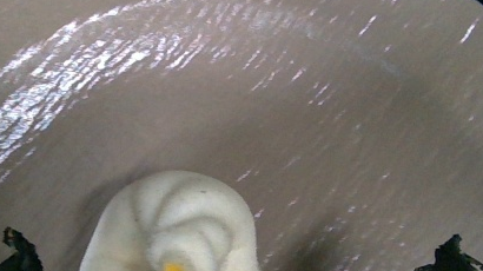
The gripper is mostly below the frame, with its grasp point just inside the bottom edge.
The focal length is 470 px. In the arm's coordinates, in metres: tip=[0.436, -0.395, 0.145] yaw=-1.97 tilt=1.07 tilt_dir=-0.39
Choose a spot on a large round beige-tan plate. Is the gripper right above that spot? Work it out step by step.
Large round beige-tan plate: pixel (265, 51)
Where the gripper would land: (233, 267)
Offset right in the picture ≈ 0.013 m
Offset up in the picture ≈ 0.076 m
Picture right, in the arm's axes = (cos(yaw), sin(yaw)) = (cos(-1.97), sin(-1.97)) = (-0.389, -0.921)
Picture up, in the arm's axes = (-sin(yaw), cos(yaw)) = (0.921, -0.389)
Move = offset right * picture right + offset up * picture up = 0.013 * (-0.389, -0.921) + 0.076 * (0.921, -0.389) = (0.065, -0.042) m
Target = tip + move = (0.436, -0.395) + (0.065, -0.042) = (0.501, -0.437) m
Length of the move = sqrt(0.065^2 + (-0.042)^2) = 0.077 m
Lined up (within 0.02 m)? 0.077 >= 0.02, so no
